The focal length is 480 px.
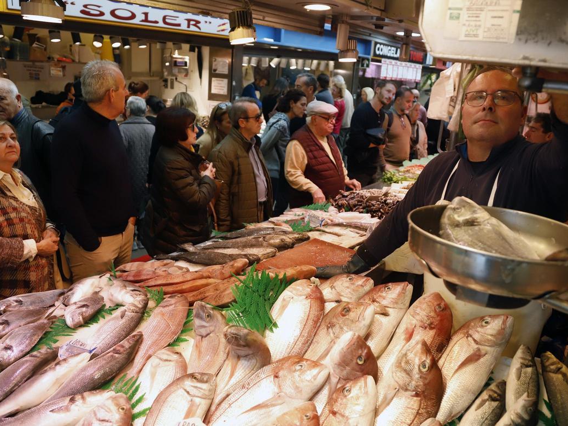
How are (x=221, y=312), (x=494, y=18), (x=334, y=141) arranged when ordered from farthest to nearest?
(x=334, y=141)
(x=221, y=312)
(x=494, y=18)

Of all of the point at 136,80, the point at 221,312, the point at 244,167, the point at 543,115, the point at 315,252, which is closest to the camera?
the point at 221,312

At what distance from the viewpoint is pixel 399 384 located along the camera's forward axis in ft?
5.74

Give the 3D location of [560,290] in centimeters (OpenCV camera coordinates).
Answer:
(62, 17, 107)

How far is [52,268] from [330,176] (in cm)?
352

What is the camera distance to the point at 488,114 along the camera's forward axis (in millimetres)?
2509

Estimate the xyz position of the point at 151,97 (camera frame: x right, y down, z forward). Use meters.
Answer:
(-2.24, -1.95, 8.02)

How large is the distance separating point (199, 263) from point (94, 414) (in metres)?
1.73

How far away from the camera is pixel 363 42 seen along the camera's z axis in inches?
544

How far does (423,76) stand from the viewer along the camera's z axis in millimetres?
20069

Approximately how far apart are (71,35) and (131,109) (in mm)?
2470

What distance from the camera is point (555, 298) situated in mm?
1101

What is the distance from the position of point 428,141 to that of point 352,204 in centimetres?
788

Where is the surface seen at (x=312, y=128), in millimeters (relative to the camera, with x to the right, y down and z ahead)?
(372, -1083, 6120)

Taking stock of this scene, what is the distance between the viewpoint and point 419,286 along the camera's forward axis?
3.27m

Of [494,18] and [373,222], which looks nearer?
[494,18]

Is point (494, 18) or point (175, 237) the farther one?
point (175, 237)

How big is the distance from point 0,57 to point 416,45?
11984mm

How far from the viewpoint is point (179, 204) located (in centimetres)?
484

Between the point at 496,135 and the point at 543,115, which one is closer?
the point at 496,135

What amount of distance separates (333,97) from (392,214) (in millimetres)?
8519

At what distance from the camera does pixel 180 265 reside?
339 centimetres

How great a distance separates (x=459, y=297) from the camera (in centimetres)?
120
